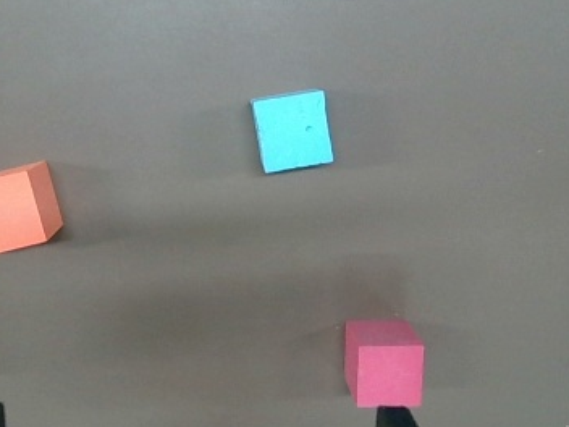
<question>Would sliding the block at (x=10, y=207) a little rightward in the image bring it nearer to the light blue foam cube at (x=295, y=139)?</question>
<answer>yes</answer>
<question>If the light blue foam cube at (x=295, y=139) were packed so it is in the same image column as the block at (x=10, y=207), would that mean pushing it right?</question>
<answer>no</answer>
